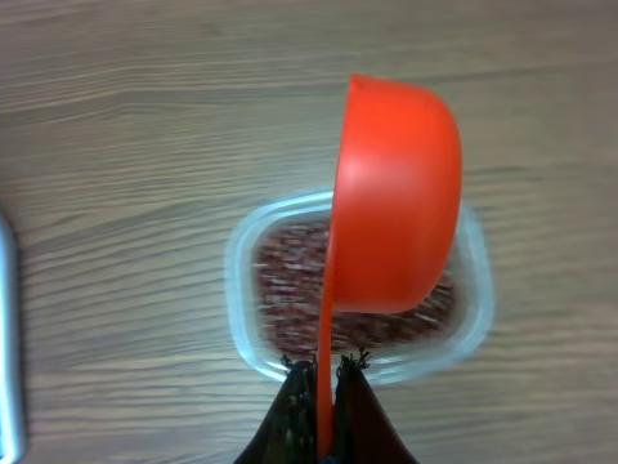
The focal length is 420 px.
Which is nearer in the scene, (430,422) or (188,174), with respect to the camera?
(430,422)

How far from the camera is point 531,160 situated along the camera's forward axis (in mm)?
327

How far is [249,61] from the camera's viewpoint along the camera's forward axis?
0.356m

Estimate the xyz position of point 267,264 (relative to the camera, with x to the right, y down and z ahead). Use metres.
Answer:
(-0.028, 0.022, 0.284)

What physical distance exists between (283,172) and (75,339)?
0.680 feet

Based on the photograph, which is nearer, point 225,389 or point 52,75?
point 225,389

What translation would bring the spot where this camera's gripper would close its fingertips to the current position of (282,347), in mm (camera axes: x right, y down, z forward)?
(-23, 41, 179)

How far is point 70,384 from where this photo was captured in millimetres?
329

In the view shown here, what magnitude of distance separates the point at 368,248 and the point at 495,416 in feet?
0.905

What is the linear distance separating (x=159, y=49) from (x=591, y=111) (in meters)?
0.368

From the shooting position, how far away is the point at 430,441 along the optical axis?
30.3 centimetres

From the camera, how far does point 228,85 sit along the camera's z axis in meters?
0.354

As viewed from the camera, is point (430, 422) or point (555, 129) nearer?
point (430, 422)

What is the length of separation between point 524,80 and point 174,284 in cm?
33.1

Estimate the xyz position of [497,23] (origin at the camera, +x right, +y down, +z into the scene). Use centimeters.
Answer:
(16.2, -17.9, 34.6)

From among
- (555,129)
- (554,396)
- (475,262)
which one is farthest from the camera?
(555,129)

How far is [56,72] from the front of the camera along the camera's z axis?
1.205 feet

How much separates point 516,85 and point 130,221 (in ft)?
1.102

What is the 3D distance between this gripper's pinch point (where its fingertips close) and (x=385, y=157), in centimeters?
5.2

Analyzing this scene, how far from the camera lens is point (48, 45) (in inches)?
14.63

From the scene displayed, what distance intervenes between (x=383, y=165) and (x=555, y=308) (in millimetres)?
287

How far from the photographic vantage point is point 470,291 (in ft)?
0.846

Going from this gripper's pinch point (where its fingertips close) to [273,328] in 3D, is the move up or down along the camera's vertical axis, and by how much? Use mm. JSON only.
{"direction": "down", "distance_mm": 28}

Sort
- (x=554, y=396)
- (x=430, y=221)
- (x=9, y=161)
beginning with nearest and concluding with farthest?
1. (x=430, y=221)
2. (x=554, y=396)
3. (x=9, y=161)

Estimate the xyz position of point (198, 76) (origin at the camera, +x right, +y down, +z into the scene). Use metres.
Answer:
(-0.092, -0.131, 0.357)

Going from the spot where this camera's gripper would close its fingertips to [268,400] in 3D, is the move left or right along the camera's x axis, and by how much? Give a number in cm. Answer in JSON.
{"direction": "left", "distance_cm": 3.6}

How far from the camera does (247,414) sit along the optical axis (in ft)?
1.036
